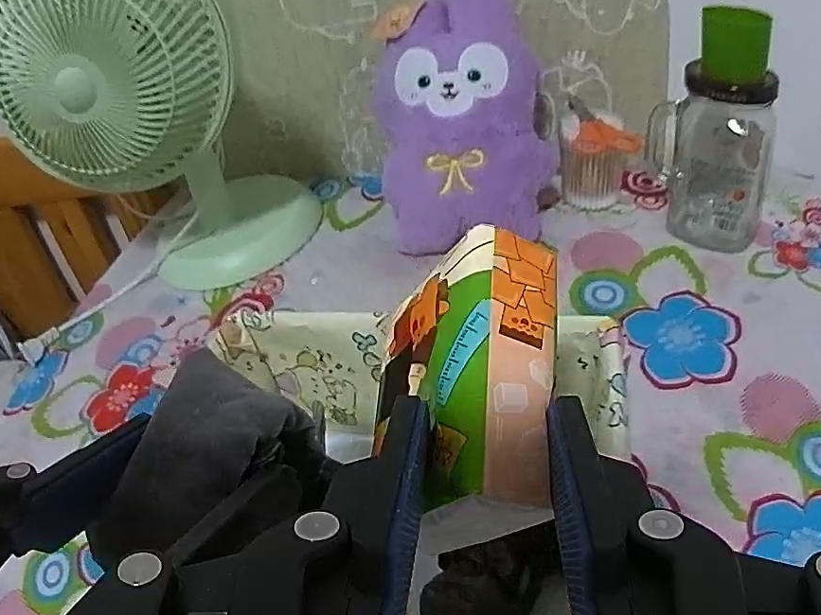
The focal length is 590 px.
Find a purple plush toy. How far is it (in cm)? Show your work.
Location: (457, 131)
Endpoints: (382, 131), (537, 107)
Size in pixels = √((537 − 382)² + (131 − 107)²) = 157 px
True size ≈ 12.7 cm
Depth = focal length × true size / size in pixels = 590 × 12.7 / 157 = 47.7 cm
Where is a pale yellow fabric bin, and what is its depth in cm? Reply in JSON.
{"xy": [591, 342], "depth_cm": 26.4}
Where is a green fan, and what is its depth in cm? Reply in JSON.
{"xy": [106, 82], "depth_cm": 31.4}
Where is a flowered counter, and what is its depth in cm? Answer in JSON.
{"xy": [774, 434], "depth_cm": 30.5}
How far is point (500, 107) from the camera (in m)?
0.440
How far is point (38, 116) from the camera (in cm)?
32.8
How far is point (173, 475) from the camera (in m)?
0.126
